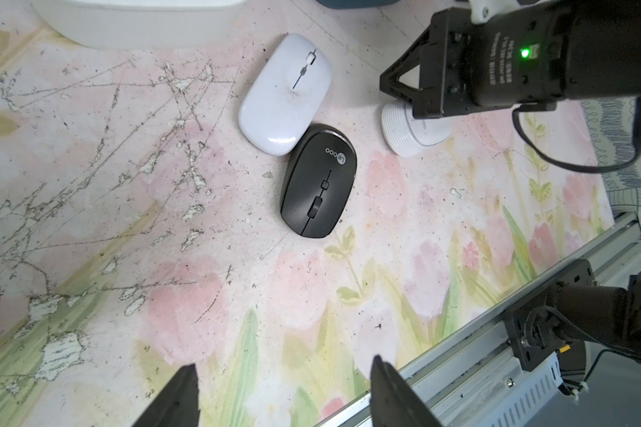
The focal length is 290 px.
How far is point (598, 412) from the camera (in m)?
0.40
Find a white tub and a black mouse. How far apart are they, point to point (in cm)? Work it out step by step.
White tub: at (193, 26), depth ≈ 20.9 cm
Black mouse: at (322, 161), depth ≈ 24.4 cm
Difference in the image plane ≈ 12.7 cm
Depth difference = 24.4 − 20.9 = 3.5 cm
Total distance = √(difference in the image plane² + depth difference²) = √(12.7² + 3.5²) = 13.2 cm
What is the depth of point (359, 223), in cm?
28.8
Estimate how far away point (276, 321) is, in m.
0.24
